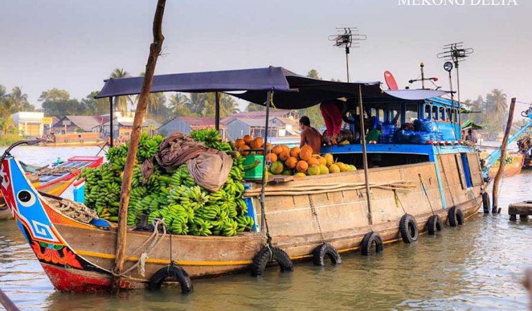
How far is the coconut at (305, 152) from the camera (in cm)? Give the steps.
Edge pixels: (306, 144), (306, 161)
Actual size ~ 26.4 cm
Apparent size = 161 - 144 = 17 px
Focal length ~ 620 px
Depth = focal length * actual size / apparent size = 620 * 26.4 / 17 = 962.8 cm
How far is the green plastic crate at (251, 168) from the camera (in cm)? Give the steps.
Edge pixels: (253, 154), (253, 179)
Actual size ~ 35.4 cm
Apparent size = 179 - 154 = 25 px
Depth = focal length * actual size / apparent size = 620 * 35.4 / 25 = 877.9 cm
